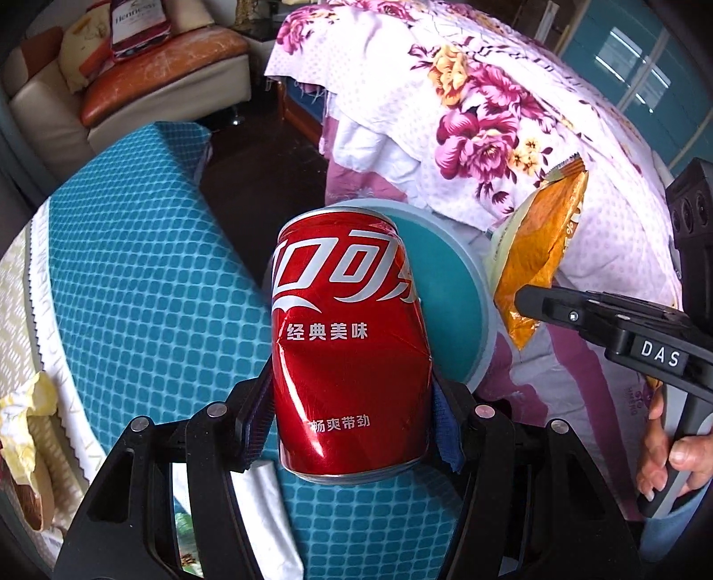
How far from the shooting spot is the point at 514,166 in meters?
0.258

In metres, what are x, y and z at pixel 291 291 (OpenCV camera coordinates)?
(-0.019, 0.000, 0.089)

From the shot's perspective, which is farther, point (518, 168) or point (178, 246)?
point (518, 168)

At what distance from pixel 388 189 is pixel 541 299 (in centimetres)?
41.3

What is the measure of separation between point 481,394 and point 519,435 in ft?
1.729

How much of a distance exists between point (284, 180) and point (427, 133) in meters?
0.696

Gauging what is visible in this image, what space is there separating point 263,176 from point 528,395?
102.8 cm

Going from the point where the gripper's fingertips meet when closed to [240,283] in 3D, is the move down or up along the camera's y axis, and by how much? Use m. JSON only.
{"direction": "up", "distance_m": 0.039}

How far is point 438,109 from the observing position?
0.279m

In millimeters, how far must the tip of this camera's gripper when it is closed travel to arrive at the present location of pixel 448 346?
243

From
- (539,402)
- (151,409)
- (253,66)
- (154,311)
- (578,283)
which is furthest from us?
(253,66)

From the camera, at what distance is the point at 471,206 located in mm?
325

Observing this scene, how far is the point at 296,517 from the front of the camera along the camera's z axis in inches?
5.03

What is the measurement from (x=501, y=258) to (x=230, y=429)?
0.612 feet

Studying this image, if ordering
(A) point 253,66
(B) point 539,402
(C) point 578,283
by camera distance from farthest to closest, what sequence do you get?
(A) point 253,66, (B) point 539,402, (C) point 578,283

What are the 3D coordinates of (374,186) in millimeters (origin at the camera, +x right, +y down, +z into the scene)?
(49, -201, 503)

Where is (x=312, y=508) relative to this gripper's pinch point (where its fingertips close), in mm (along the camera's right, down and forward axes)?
(-23, 104, 1)

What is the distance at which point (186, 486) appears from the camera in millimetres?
119

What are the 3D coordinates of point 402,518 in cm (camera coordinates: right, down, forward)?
(3.6, 15.3, 13.3)

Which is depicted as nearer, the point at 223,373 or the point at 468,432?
the point at 468,432

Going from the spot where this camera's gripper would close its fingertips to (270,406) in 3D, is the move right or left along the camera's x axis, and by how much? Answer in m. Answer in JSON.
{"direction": "left", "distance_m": 0.028}

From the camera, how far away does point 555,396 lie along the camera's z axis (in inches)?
14.22

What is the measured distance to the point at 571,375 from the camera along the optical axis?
12.19 inches

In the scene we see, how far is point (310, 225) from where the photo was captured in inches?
3.75

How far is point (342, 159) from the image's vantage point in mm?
443

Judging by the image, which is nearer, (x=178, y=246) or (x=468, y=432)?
(x=468, y=432)

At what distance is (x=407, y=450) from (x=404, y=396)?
0.019 meters
